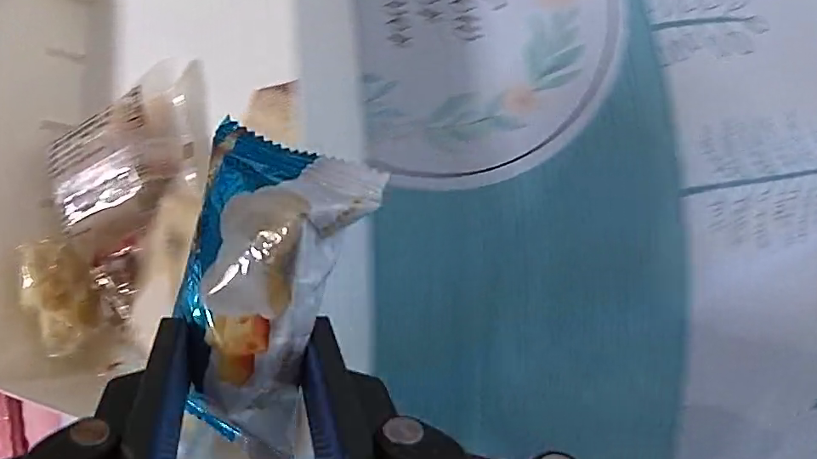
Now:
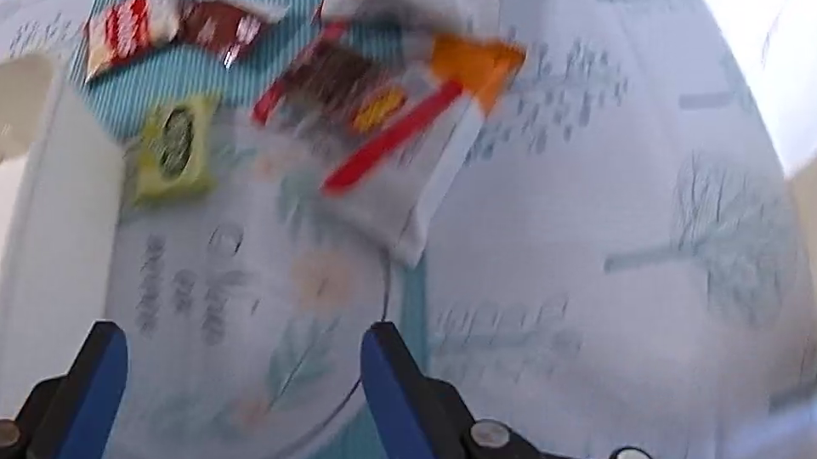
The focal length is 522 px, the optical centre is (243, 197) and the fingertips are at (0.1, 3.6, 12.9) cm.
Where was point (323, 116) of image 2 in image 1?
out of view
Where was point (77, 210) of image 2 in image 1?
out of view
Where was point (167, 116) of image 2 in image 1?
out of view
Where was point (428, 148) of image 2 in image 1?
out of view
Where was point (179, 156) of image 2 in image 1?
out of view
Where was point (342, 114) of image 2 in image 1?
out of view
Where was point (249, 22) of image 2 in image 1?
out of view
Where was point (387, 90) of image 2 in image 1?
out of view
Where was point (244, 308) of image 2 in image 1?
[490, 12]
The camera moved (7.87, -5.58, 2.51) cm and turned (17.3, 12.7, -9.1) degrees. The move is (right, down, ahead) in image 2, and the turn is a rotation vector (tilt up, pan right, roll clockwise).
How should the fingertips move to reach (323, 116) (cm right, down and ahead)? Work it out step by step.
Match in image 1: out of view, so can't triangulate
Depth by eye ~ 25.0 cm
Right of the camera = (x - centre x) * depth / focal length = (323 - 243) * 25.0 / 522 = 3.8 cm
Down from the camera = (y - centre y) * depth / focal length = (116 - 197) * 25.0 / 522 = -3.9 cm
From the fingertips = (right, down, depth) - fingertips = (3.8, -3.9, 25.0) - (0.1, 3.6, 12.9) = (3.7, -7.5, 12.1) cm
Between the fingers? no
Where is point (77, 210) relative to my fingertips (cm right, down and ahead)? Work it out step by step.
Match in image 1: out of view, so can't triangulate
Depth by eye ~ 24.6 cm
Right of the camera ~ -8.1 cm
Down from the camera ~ 0.6 cm
From the fingertips = (right, down, depth) - fingertips = (-8.1, 0.6, 24.6) - (0.1, 3.6, 12.9) = (-8.2, -3.0, 11.7) cm
Between the fingers? no
